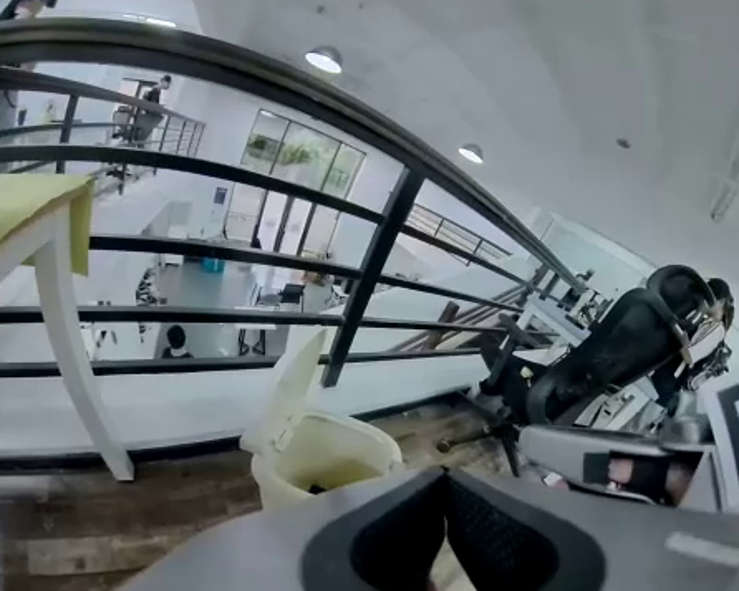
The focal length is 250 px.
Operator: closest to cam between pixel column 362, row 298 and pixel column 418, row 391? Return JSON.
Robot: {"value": "pixel column 362, row 298"}
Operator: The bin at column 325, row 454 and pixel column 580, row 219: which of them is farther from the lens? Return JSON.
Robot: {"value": "pixel column 580, row 219"}
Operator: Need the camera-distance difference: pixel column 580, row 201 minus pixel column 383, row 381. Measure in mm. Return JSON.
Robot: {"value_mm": 2159}
